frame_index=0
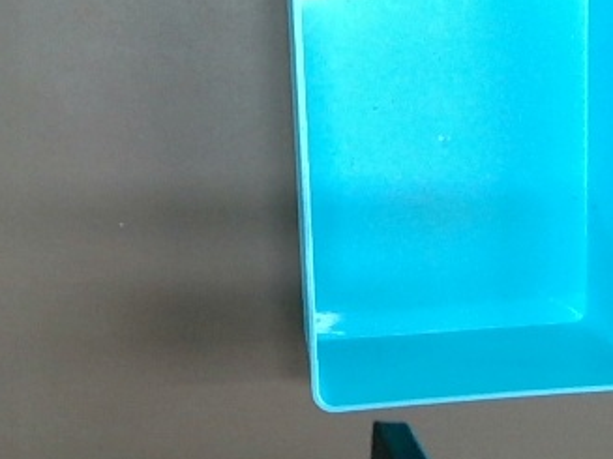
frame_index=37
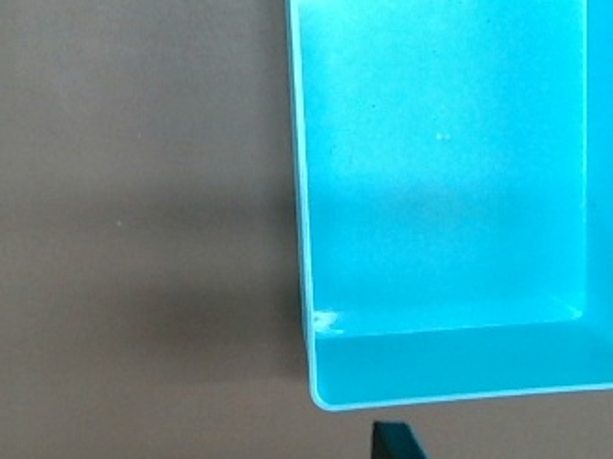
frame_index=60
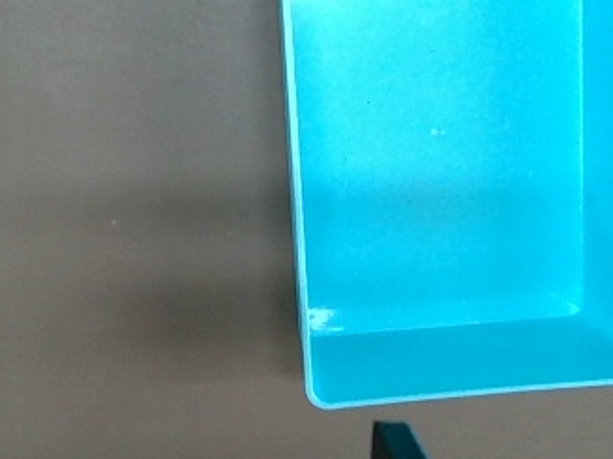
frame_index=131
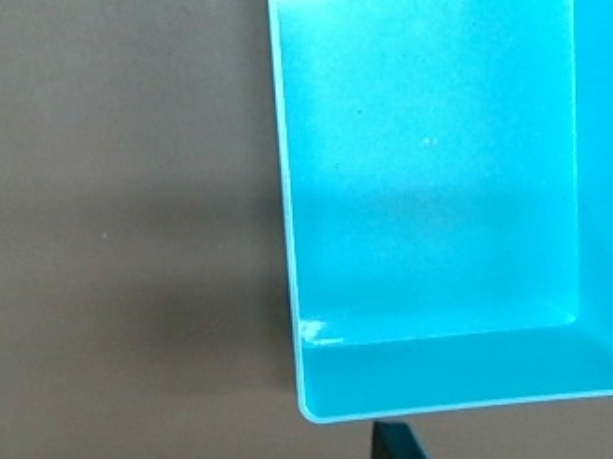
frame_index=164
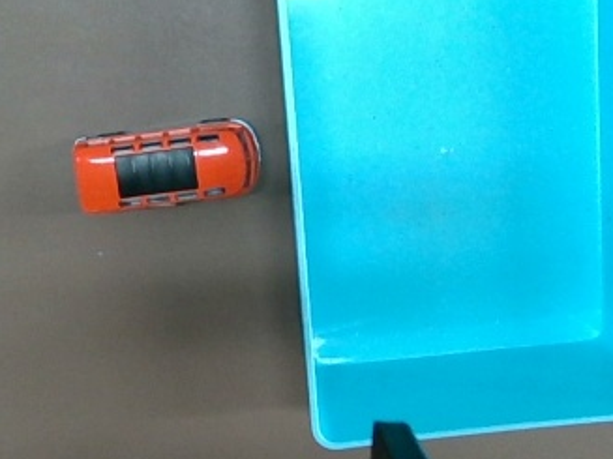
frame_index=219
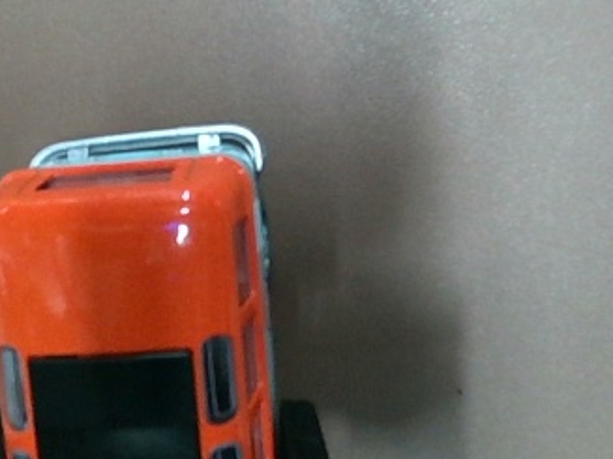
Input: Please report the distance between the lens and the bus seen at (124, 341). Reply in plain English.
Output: Roughly 10.9 centimeters.
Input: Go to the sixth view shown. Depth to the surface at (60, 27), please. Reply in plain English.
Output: Depth: 15.4 centimeters.
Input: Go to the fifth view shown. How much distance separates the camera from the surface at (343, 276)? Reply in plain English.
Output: Looks like 53.6 centimeters.
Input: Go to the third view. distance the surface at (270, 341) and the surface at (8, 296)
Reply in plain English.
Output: Best guess: 20.4 centimeters.
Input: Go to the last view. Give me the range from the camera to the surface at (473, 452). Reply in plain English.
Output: Around 17.4 centimeters.
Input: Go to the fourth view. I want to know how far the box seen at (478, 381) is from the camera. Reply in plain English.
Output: I'd estimate 51.8 centimeters.
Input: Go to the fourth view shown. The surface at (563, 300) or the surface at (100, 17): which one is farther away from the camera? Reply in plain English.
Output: The farther one is the surface at (563, 300).
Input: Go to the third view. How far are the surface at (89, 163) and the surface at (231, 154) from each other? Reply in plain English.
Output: Roughly 10.6 centimeters in a straight line.
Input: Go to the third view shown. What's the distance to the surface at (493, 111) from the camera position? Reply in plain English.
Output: It's roughly 55.7 centimeters from the lens.
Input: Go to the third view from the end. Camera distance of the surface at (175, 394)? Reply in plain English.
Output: The depth is 56.2 centimeters.
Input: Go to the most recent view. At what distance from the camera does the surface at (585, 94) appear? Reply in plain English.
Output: It's about 15.7 centimeters away.
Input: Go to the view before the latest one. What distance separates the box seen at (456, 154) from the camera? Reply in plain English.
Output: Its depth is about 52.7 centimeters.
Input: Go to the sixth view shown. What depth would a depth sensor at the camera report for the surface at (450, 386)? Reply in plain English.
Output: Estimated at 17.1 centimeters.
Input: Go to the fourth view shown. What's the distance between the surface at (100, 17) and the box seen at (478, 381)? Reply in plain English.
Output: Close to 36.5 centimeters.
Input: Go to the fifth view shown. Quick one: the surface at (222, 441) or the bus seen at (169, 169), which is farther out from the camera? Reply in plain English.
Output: The surface at (222, 441) is deeper.
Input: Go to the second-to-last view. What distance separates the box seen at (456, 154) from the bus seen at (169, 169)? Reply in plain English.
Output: It comes to 20.8 centimeters.
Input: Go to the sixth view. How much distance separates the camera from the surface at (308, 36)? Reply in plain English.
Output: Maybe 15.4 centimeters.
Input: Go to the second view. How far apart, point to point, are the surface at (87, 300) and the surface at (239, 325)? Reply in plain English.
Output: I'd say 11.8 centimeters.
